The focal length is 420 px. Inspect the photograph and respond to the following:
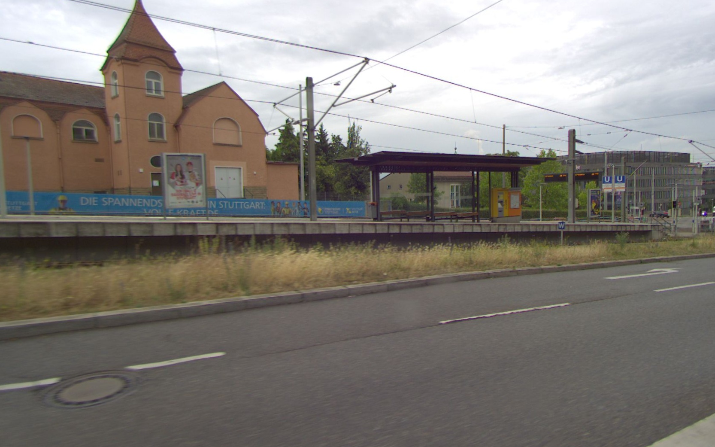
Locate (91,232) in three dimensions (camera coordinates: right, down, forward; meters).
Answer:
(-7.21, 0.24, 11.74)

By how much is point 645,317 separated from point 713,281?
543 cm

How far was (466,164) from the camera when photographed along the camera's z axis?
22.3 metres

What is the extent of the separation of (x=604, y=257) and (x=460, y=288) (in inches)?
309

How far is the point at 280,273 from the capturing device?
8.12 m

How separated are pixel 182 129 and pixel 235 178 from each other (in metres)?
6.92

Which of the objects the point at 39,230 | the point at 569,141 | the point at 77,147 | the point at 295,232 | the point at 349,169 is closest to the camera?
the point at 39,230

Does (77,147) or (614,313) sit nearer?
(614,313)

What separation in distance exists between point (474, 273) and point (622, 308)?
12.7ft

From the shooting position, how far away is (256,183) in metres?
45.4

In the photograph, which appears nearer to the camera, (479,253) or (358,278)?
(358,278)

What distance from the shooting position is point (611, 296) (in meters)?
7.71

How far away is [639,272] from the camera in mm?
11016

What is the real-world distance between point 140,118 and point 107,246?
95.1ft

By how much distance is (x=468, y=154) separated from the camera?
19901 millimetres

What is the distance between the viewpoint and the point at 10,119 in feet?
113

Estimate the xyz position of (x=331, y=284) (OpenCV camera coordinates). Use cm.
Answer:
(-49, 112, 816)

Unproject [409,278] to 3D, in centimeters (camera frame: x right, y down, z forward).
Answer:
(113, 113, 905)

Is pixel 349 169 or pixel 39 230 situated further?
pixel 349 169

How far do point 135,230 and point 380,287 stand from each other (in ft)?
25.6

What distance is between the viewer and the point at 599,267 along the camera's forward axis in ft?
39.8

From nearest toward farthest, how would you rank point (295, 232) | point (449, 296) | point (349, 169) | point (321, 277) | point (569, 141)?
point (449, 296)
point (321, 277)
point (295, 232)
point (569, 141)
point (349, 169)

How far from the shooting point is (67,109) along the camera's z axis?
123 ft
